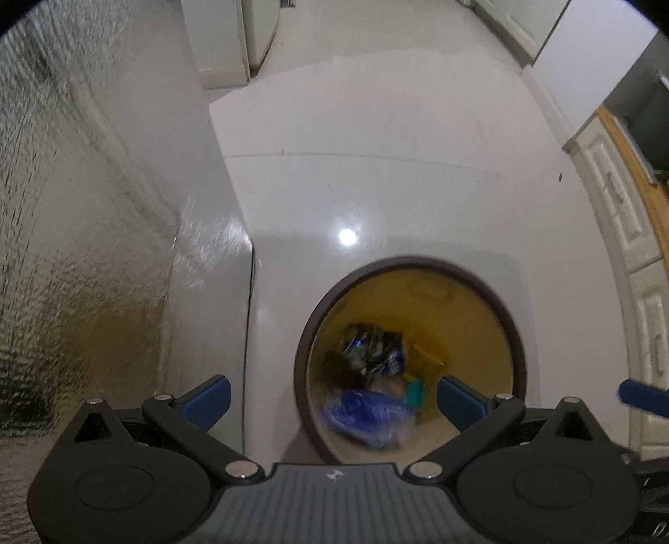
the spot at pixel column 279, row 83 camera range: 71.7 cm
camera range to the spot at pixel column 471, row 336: 37.4 cm
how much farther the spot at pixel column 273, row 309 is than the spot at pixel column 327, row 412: 12.4 cm
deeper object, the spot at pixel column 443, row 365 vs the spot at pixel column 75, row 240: the spot at pixel column 443, row 365
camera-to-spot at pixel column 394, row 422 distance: 42.0 cm
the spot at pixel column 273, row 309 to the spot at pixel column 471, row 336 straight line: 34.0 cm
